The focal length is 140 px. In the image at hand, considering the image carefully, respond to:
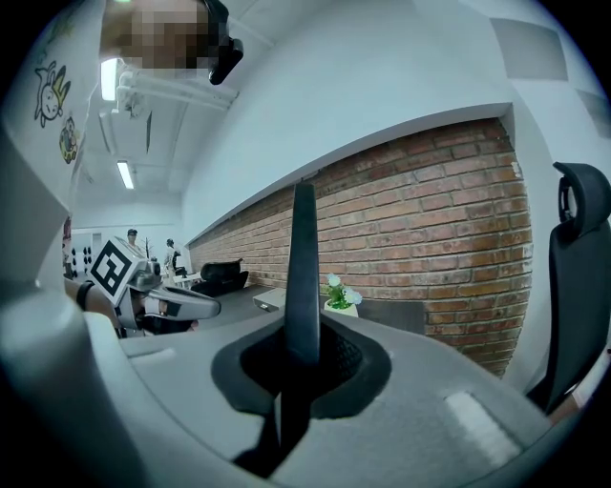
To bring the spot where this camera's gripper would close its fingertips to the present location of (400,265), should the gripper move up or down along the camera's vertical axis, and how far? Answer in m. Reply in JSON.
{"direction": "down", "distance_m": 0.057}

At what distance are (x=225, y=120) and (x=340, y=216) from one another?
5.907ft

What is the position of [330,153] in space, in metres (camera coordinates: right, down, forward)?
(0.107, -0.361, 0.558)

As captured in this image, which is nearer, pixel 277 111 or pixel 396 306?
pixel 396 306

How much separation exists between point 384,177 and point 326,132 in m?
0.313

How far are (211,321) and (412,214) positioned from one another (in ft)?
3.253

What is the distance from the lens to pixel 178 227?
3.342 m

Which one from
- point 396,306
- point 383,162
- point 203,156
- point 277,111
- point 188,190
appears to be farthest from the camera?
point 188,190

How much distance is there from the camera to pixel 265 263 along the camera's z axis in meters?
1.091

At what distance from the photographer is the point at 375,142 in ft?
1.579

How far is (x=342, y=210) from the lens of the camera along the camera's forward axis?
0.676 meters

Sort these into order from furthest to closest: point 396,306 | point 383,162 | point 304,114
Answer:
point 304,114
point 383,162
point 396,306

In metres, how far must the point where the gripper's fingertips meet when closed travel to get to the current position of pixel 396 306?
0.573

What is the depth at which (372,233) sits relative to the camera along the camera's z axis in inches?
23.38

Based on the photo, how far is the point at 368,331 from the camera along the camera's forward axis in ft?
0.229

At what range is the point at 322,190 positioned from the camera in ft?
2.422

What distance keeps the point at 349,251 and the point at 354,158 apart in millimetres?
441

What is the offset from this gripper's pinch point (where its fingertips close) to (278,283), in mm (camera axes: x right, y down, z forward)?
(-190, 273, 903)

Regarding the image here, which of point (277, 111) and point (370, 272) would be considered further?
point (277, 111)

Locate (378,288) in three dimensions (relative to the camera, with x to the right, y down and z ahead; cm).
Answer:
(32.5, 22.2, 58.6)

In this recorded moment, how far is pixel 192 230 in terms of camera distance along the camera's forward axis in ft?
7.794

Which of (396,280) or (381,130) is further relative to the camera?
(396,280)

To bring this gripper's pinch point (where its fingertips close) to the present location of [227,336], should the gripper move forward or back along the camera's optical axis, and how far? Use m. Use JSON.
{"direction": "back", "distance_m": 0.046}

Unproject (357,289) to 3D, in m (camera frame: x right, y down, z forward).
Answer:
(0.248, 0.243, 0.648)

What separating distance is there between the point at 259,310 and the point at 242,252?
2.566ft

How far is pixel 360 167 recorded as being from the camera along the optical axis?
60.0 centimetres

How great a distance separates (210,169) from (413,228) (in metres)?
2.140
